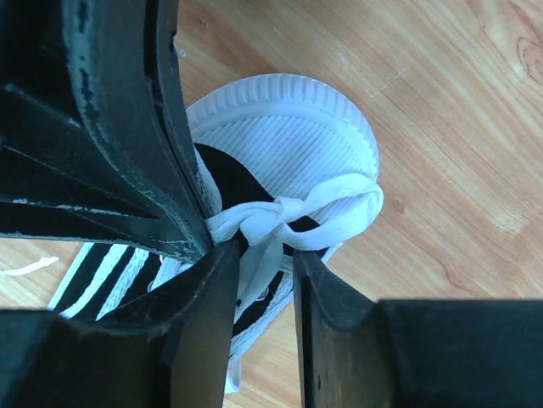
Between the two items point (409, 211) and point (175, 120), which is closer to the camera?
point (175, 120)

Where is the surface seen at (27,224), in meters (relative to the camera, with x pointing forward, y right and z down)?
(0.104, -0.069, 0.006)

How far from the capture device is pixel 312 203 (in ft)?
0.448

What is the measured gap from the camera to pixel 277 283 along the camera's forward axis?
15.0cm

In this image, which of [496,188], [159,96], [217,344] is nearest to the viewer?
[159,96]

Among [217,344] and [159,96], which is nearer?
[159,96]

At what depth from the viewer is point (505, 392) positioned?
2.9 cm

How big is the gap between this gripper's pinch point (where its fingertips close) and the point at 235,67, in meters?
0.085

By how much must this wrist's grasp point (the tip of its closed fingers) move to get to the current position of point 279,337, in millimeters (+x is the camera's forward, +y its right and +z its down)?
(68, 8, 63)

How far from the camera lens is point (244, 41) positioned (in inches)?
6.59

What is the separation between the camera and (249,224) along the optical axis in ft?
0.424

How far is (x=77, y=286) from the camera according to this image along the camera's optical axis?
0.152 metres

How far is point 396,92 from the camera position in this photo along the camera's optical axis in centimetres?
17.7

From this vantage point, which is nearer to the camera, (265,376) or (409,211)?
(409,211)

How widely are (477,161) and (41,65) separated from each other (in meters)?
0.195

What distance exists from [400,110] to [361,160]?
0.179ft

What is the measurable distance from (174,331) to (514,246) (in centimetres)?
21.0

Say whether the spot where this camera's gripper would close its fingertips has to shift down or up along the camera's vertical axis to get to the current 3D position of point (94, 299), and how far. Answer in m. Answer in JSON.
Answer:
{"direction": "down", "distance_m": 0.021}

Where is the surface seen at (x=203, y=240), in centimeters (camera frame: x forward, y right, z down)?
(12.5, -2.3, 1.3)

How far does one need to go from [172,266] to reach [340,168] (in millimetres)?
76

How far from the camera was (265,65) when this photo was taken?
0.171 m

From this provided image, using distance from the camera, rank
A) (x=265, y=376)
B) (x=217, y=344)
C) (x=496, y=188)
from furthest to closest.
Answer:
(x=265, y=376) > (x=496, y=188) > (x=217, y=344)

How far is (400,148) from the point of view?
185 millimetres

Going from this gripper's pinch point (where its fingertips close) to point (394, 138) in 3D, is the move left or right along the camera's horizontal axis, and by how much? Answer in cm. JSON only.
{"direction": "right", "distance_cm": 6.6}

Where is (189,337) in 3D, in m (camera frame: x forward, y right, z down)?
(0.077, -0.017, 0.028)
